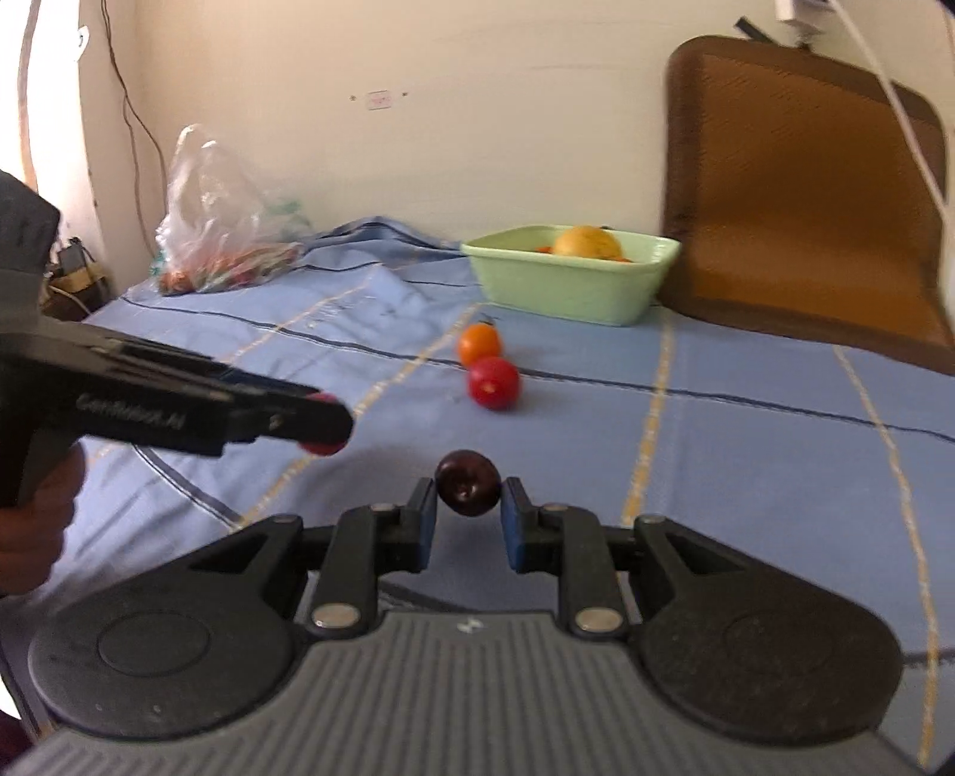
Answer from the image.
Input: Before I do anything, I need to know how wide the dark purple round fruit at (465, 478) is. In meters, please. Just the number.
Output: 0.022
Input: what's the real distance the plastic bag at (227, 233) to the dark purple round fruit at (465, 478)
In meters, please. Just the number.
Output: 0.518
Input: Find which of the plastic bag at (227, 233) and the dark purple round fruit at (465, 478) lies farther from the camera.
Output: plastic bag
